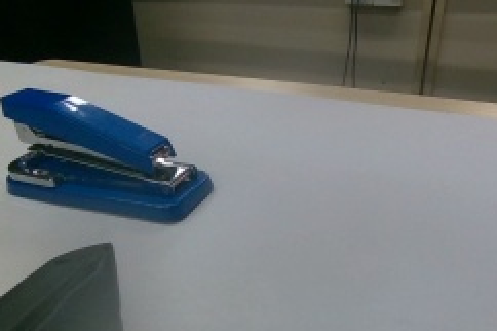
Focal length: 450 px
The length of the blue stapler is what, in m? 0.120
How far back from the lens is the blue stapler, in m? 0.268
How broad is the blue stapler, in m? 0.058
